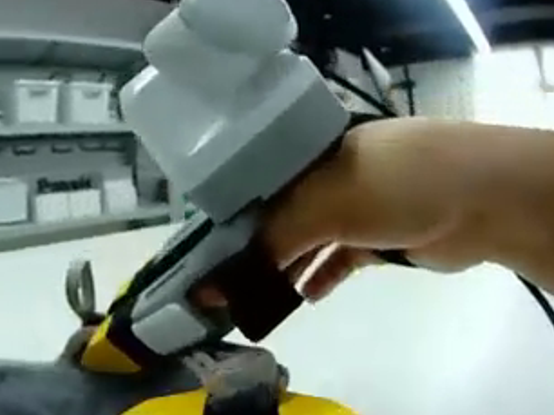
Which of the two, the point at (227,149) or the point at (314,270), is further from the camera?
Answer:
point at (314,270)
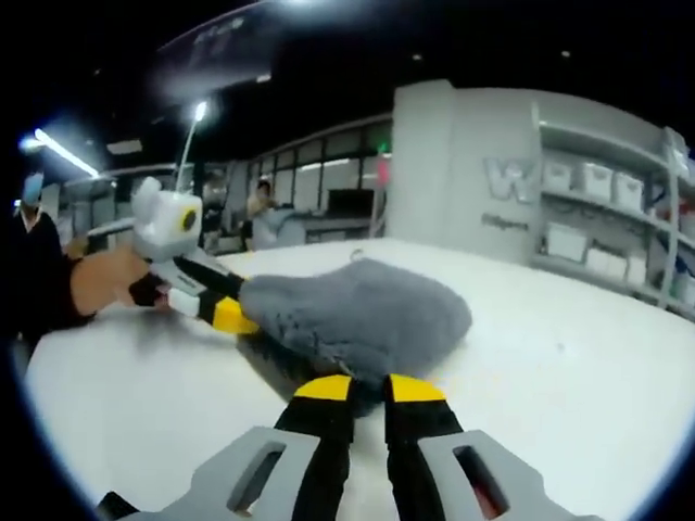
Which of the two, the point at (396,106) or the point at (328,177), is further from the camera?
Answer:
point at (328,177)
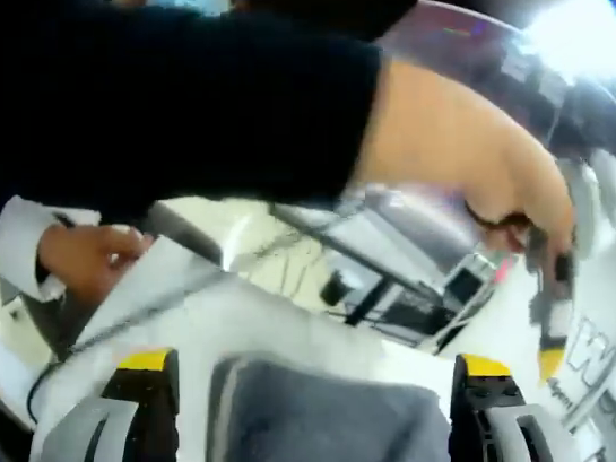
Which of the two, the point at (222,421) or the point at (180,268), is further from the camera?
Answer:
point at (180,268)
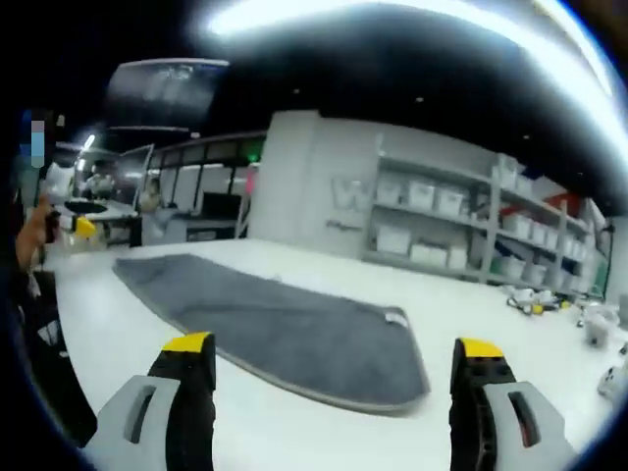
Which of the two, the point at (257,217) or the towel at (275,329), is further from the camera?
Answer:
point at (257,217)
